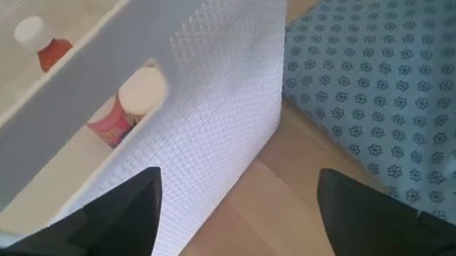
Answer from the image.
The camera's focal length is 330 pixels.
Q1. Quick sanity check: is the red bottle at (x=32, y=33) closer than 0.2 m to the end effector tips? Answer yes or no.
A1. no

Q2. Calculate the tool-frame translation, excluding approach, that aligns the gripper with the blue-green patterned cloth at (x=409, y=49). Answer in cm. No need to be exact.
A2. 15 cm to the right; 3 cm up

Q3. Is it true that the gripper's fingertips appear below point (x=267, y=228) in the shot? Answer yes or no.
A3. no

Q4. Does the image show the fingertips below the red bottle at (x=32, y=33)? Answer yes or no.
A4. yes

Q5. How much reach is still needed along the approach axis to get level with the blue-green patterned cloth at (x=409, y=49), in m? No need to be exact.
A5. 0.19 m

